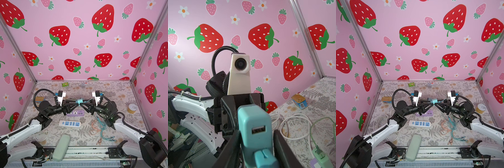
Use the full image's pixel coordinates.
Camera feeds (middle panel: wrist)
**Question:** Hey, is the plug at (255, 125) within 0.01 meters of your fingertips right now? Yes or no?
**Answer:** no

